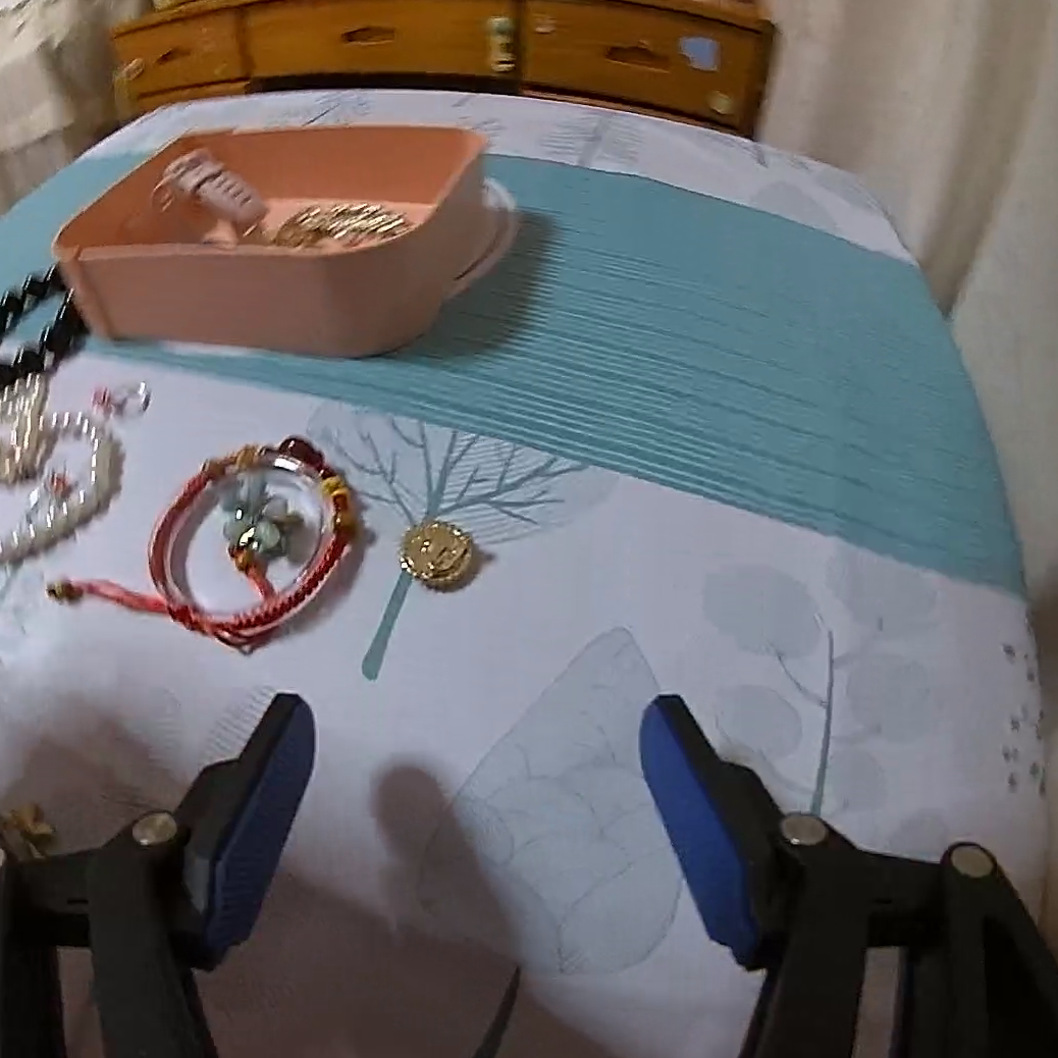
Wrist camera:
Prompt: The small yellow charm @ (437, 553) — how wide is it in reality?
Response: 0.8 inches.

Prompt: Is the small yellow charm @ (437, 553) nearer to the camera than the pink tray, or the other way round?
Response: The small yellow charm.

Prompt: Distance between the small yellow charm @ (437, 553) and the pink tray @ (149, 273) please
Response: 6.2 inches.

